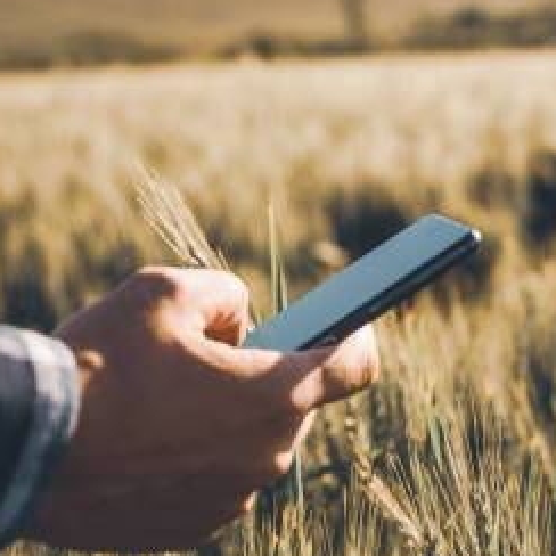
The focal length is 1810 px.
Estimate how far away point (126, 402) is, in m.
0.661
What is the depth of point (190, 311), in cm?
67.9
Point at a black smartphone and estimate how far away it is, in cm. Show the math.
Location: (368, 285)
Endpoints: (247, 347), (475, 229)
Size in the image = √((475 − 247)² + (347 − 229)²) = 257 px
Real size ≈ 10.3 cm
Distance from the camera = focal length × real size / size in the image = 1810 × 10.3 / 257 = 72.5 cm
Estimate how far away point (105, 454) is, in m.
0.660
